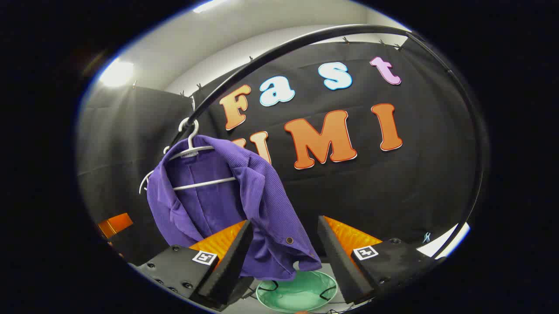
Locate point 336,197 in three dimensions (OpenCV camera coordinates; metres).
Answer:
(0.338, 0.253, 0.773)

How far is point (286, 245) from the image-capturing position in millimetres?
299

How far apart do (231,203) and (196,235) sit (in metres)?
0.14

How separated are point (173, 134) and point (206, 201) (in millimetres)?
1019

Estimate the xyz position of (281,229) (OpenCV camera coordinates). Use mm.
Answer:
(0, 190, 302)

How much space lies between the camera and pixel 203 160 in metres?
0.33

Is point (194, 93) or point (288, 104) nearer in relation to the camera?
point (288, 104)

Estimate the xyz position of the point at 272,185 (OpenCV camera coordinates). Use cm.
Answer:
(-2.0, 6.6, 32.0)

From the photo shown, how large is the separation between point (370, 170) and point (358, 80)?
2.089 ft

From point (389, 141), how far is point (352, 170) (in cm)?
30.7

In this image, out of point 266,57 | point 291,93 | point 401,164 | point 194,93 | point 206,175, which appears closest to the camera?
point 266,57

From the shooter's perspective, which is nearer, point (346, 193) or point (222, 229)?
point (222, 229)

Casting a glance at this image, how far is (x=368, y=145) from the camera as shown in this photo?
67.5 cm

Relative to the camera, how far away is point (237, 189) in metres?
0.34

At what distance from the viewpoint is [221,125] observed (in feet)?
3.23

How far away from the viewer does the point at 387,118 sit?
0.61 metres

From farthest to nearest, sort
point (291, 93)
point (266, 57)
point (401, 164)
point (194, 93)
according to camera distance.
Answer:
point (194, 93) > point (291, 93) > point (401, 164) > point (266, 57)

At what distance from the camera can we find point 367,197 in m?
0.71

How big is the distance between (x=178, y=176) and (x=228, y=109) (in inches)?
32.66

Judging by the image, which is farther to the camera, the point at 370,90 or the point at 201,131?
the point at 201,131

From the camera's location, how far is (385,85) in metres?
0.58

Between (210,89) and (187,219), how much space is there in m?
1.22

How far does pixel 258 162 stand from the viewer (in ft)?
1.08
